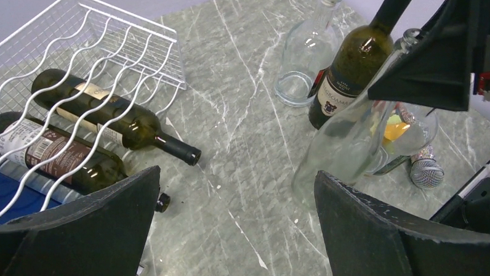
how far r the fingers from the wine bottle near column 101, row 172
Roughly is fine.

About 313 mm.

